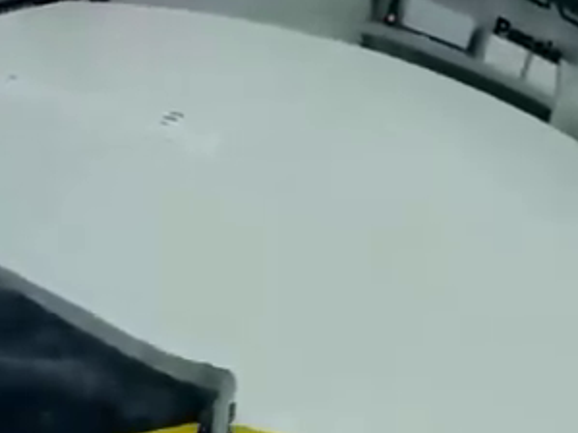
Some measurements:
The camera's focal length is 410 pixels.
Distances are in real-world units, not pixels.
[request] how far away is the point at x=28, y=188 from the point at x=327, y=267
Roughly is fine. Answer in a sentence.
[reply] The distance is about 166 mm.
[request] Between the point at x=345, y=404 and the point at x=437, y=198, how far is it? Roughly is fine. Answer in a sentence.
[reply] My estimate is 192 mm.
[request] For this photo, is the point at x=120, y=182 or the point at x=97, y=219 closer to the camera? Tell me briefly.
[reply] Going with the point at x=97, y=219.
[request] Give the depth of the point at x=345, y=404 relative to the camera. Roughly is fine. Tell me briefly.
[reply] 134 mm or so.
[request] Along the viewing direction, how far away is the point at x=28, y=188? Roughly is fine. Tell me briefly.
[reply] Maybe 191 mm.
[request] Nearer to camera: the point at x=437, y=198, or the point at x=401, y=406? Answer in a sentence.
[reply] The point at x=401, y=406 is in front.
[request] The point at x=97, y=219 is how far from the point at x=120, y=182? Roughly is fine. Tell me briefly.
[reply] Looks like 37 mm.
